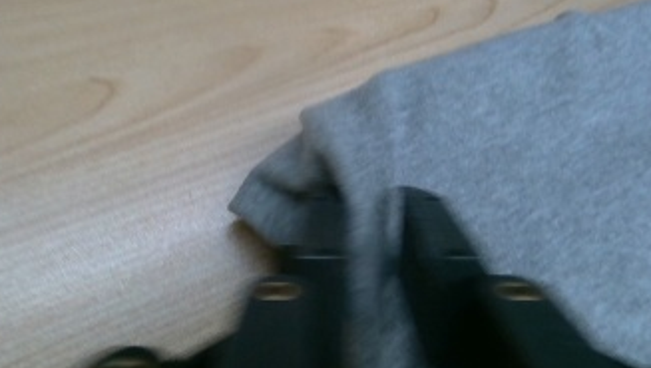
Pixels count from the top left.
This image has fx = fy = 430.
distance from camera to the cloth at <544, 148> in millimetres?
135 millimeters

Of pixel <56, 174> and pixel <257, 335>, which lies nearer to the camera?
pixel <257, 335>

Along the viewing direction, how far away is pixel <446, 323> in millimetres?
75 millimeters

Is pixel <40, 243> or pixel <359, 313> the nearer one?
pixel <359, 313>

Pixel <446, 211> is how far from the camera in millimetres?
92 millimeters

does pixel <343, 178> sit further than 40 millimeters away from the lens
yes

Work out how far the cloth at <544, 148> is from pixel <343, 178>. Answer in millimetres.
75 millimeters

